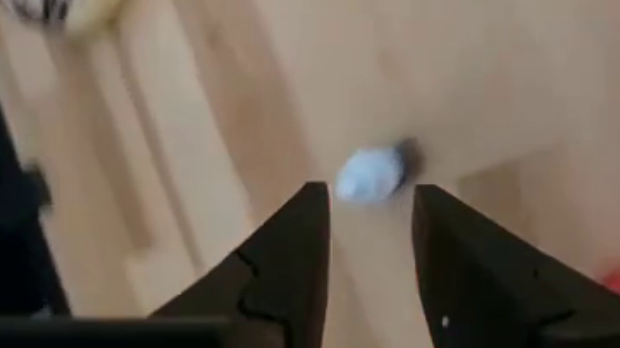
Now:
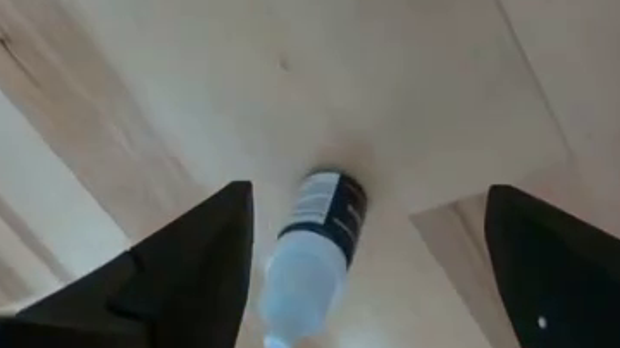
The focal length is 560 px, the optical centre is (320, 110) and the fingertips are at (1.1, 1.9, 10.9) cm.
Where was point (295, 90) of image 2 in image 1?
[389, 77]
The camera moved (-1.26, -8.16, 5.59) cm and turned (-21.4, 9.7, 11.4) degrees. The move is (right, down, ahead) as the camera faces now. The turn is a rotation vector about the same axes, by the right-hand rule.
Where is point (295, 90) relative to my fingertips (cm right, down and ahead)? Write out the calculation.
In image 1: (389, 77)
Lens distortion: small
Corrected for the turn = (389, 77) rotated by (21.4, -9.7, -11.4) degrees = (264, -152)
Parallax in y = -152 − 90 = -242 px
Pixels from centre = -152 − 110 = -262 px
Depth = (focal length × move down − pixels from centre × move ahead) / parallax = (560 × (-8.16) − (-262) × 5.59) / (-242) = (-4569.6 − (-1464.58)) / (-242) = -3105.02 / (-242) = 12.8 cm
Right of the camera = (x − centre x) × depth / focal length = (295 − 320) × 12.8 / 560 = -0.6 cm
Down from the camera = (y − centre y) × depth / focal length = (90 − 110) × 12.8 / 560 = -0.5 cm
From the fingertips = (right, down, depth) − fingertips = (-0.6, -0.5, 12.8) − (1.1, 1.9, 10.9) = (-1.7, -2.4, 1.9) cm
Between the fingers? no
